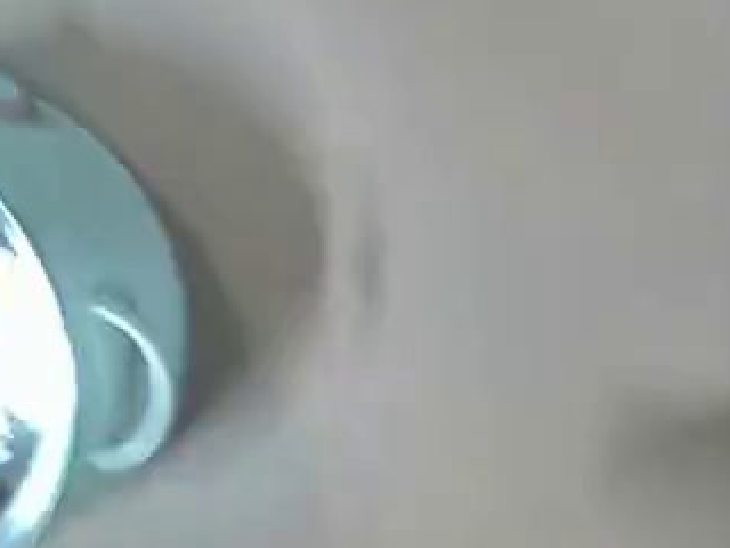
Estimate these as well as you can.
Can you see whether point (133, 277) or point (379, 489) is farther from the camera? Reply in plain English.
Checking point (133, 277) against point (379, 489), the farther from the camera turns out to be point (379, 489).

Can you see whether point (274, 466) or point (149, 268) is farther from the camera? Reply in plain English.
Checking point (274, 466) against point (149, 268), the farther from the camera turns out to be point (274, 466).

Based on this photo, what's the distance between point (379, 489) and point (322, 85)? Roughly is fine. Reply in plain English.
Point (379, 489) and point (322, 85) sit about 9 inches from each other.

Give the depth of point (322, 85) relative to the camera. Roughly is fine. Reply in plain English.
Measured from the camera, point (322, 85) is 18 inches away.

Point (578, 28) is how far from the camera? Roughly is fine. Reply in plain English.
From the lens, point (578, 28) is about 17 inches away.

How far is point (578, 28) located from point (149, 268)? Roughly is fine. Reply in plain English.
The Euclidean distance from point (578, 28) to point (149, 268) measures 10 inches.

Kindly provide the distance between point (133, 277) and point (473, 487). Roughly is fine. Reply in plain English.
Straight-line distance, point (133, 277) to point (473, 487): 8 inches.

does the camera sit more than 40 inches from point (473, 487)
(Y/N)
N

